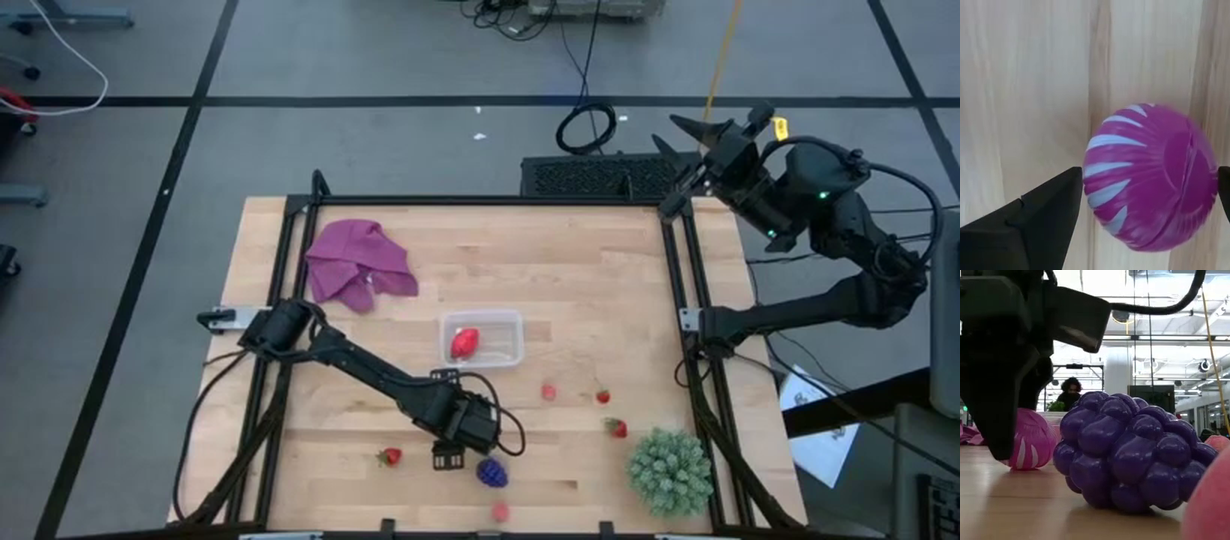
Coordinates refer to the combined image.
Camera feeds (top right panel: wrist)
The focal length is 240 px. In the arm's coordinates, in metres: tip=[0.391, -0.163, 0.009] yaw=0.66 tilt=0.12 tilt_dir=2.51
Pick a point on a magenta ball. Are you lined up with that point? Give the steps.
Magenta ball: pixel (1151, 177)
Where the gripper would land: (1152, 179)
Gap right in the image ≈ -0.002 m
Gap up in the image ≈ 0.013 m
Image right, in the arm's axes = (cos(yaw), sin(yaw)) = (cos(0.66), sin(0.66)) = (0.790, 0.613)
Image up, in the arm's axes = (-sin(yaw), cos(yaw)) = (-0.613, 0.790)
Move = gap right × image right + gap up × image up = -0.002 × (0.790, 0.613) + 0.013 × (-0.613, 0.790) = (-0.010, 0.009) m
Goal = tip + move = (0.391, -0.163) + (-0.010, 0.009) = (0.381, -0.154) m
Distance to move = √((-0.010)² + 0.009²) = 0.013 m
Lined up (within 0.02 m)? 0.013 < 0.02, so yes
